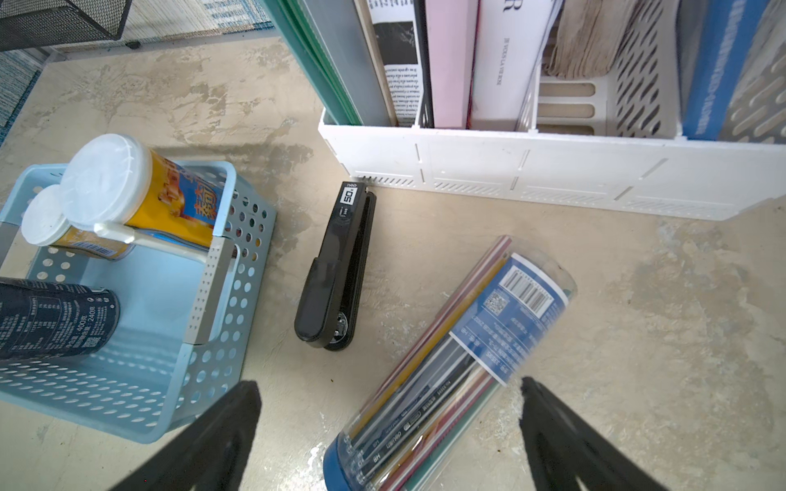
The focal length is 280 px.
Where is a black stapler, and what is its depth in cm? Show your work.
Position in the image: (336, 273)
Edge pixels: (319, 347), (358, 182)
Size in the image = √((358 − 319)² + (347 − 182)²) = 170 px
Actual size ≈ 14.4 cm
Distance = focal length × actual size / size in the image = 280 × 14.4 / 170 = 23.7 cm
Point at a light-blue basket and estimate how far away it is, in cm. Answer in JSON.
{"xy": [127, 383], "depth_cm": 28.6}
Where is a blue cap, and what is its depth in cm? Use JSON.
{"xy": [337, 470], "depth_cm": 18.4}
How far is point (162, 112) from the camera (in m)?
0.423
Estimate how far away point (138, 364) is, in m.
0.309
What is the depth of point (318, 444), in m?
0.248
